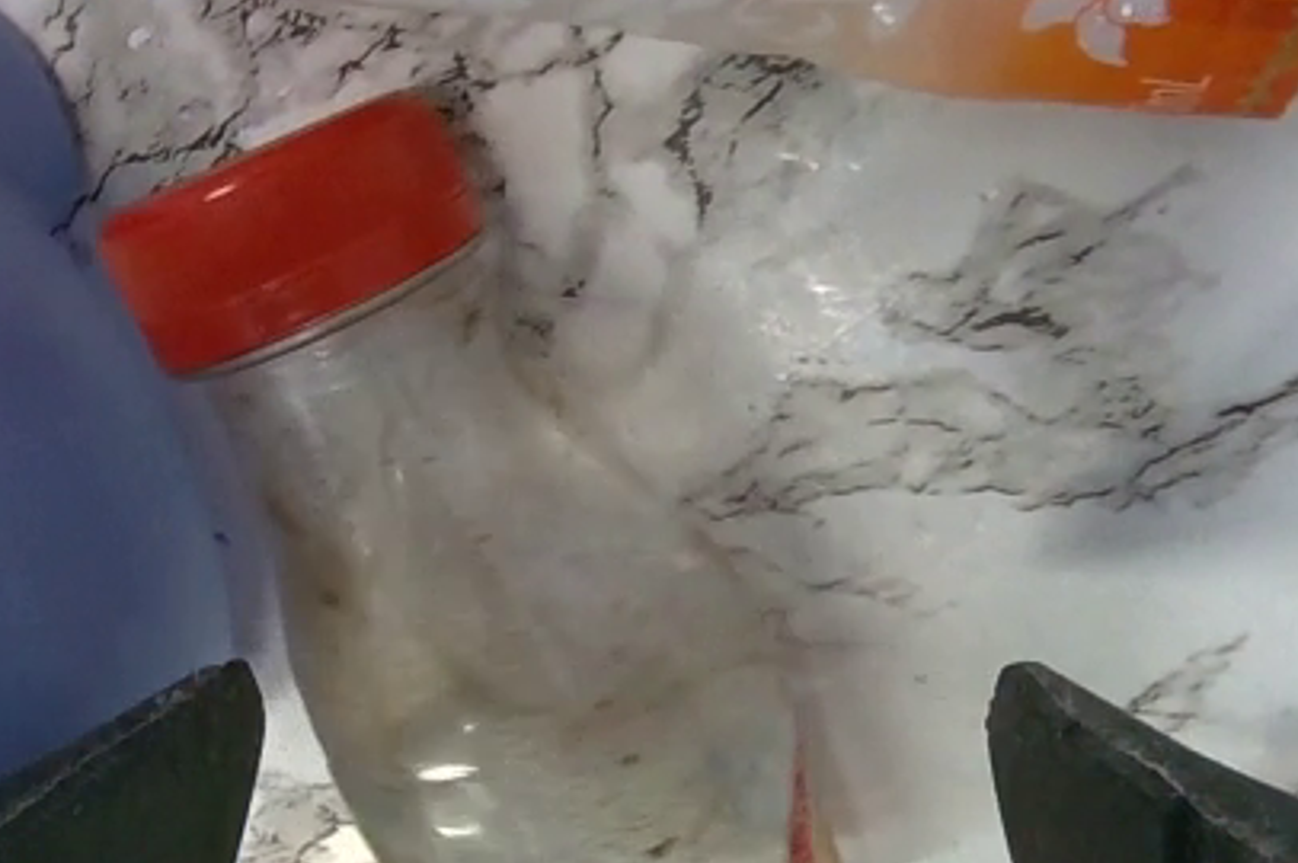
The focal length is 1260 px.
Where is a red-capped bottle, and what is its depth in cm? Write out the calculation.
Location: (551, 775)
Endpoints: (324, 749), (706, 548)
Span in the image = √((706 − 324)² + (749 − 548)²) = 432 px
Real span ≈ 5.5 cm
Depth = focal length × real span / span in the image = 1260 × 5.5 / 432 = 16.0 cm
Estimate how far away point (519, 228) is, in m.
0.157
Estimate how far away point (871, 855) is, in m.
0.207
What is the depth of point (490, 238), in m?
0.159
